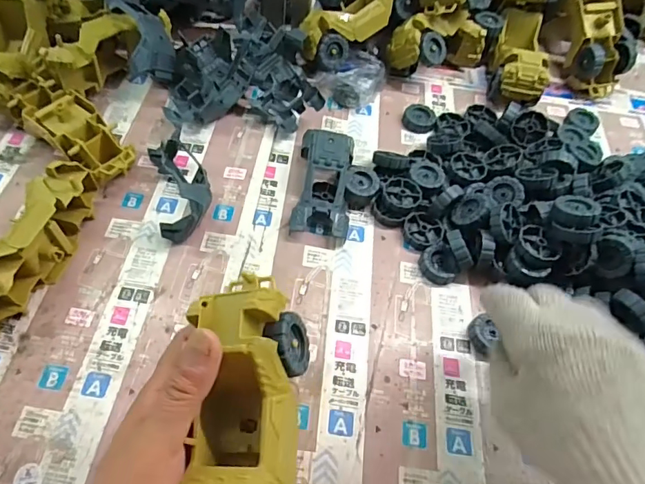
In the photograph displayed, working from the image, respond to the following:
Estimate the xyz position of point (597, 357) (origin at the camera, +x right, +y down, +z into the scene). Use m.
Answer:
(0.161, 0.068, 0.291)

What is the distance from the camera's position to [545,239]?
1.517ft

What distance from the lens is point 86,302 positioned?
1.358 feet

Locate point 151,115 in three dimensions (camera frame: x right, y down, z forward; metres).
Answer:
(-0.202, -0.148, 0.559)

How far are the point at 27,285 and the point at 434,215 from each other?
15.28 inches

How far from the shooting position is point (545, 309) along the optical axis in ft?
1.066

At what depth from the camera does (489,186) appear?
0.510m

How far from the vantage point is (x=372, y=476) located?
361mm

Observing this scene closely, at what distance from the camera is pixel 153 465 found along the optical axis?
22.3 centimetres

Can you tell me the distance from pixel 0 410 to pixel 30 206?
171mm

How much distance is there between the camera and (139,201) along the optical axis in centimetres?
48.6

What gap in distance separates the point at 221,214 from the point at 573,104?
0.484m

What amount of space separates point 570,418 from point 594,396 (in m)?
0.019

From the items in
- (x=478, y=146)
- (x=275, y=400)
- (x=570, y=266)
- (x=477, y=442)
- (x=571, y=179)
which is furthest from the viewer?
(x=478, y=146)

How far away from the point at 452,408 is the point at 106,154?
1.347 feet

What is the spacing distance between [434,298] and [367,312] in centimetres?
6.9

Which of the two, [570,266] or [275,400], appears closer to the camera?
[275,400]

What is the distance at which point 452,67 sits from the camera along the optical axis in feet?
2.202

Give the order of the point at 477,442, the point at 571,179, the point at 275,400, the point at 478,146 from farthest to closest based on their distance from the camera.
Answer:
1. the point at 478,146
2. the point at 571,179
3. the point at 477,442
4. the point at 275,400

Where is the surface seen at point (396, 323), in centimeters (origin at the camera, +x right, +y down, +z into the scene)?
(6.7, 7.5, 44.0)

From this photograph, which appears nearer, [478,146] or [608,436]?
[608,436]

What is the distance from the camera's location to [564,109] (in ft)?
2.147

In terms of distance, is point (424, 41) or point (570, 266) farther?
point (424, 41)
